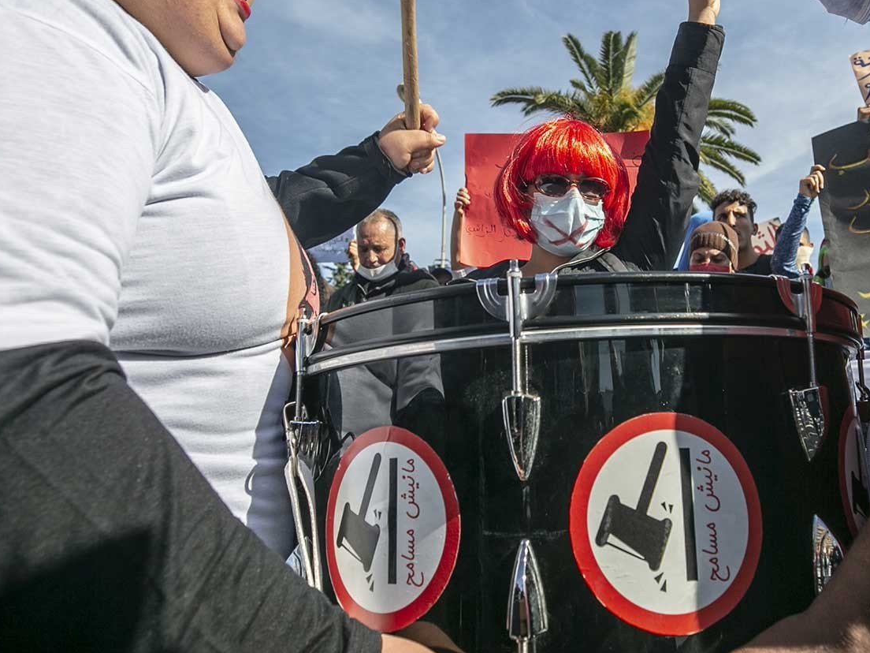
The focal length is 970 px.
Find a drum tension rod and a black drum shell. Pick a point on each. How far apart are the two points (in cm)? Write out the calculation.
Drum tension rod: pixel (518, 393), depth ≈ 92.1 cm
Black drum shell: pixel (588, 400), depth ≈ 92.6 cm
Gap across the image ≈ 6.6 cm
Depth gap = 92.6 - 92.1 = 0.5 cm
Distance = √(gap across the image² + depth gap²) = √(6.6² + 0.5²) = 6.6 cm
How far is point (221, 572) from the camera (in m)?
0.706
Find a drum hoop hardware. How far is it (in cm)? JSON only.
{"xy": [572, 337], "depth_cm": 94.0}
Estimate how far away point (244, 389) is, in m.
0.984
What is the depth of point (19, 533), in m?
0.643
